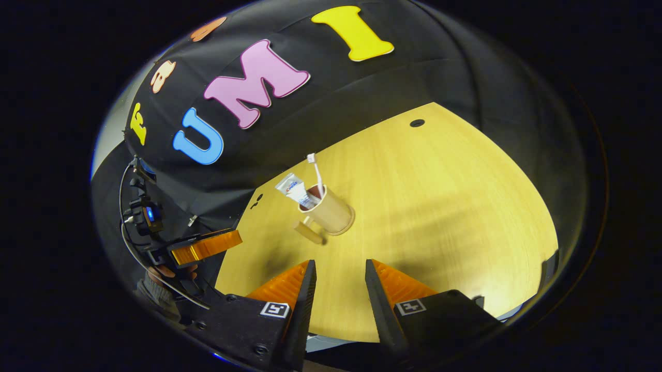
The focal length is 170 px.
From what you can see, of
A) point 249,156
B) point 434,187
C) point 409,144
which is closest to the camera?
point 434,187

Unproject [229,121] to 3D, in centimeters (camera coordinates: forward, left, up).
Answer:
(56.2, 44.3, 34.1)

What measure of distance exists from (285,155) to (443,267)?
30.77 inches

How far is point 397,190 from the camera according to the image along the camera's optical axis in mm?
350

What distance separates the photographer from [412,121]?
487 millimetres

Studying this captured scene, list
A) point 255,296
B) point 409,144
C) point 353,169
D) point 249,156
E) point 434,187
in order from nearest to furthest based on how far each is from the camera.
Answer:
point 255,296 → point 434,187 → point 409,144 → point 353,169 → point 249,156

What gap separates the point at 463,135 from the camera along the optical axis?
0.30 metres

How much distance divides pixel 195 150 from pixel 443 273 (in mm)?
1079

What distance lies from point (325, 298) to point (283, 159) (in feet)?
2.35

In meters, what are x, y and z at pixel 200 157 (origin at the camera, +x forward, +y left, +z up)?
(0.683, 0.723, 0.209)

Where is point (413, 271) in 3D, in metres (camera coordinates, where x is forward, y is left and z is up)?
(0.210, -0.128, -0.144)

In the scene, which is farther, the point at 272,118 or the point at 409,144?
the point at 272,118

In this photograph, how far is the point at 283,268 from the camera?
0.40m

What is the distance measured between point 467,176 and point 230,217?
4.512 ft

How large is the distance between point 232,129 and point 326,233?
2.105 feet

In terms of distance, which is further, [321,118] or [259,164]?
[259,164]

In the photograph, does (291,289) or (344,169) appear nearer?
(291,289)

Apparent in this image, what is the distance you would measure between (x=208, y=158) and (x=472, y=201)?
106.3cm

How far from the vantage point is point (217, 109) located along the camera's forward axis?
0.49m

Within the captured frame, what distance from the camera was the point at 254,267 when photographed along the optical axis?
0.48 metres

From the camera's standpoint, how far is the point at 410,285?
0.295 ft

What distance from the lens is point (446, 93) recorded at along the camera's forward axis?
0.42 meters

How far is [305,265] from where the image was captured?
0.14m
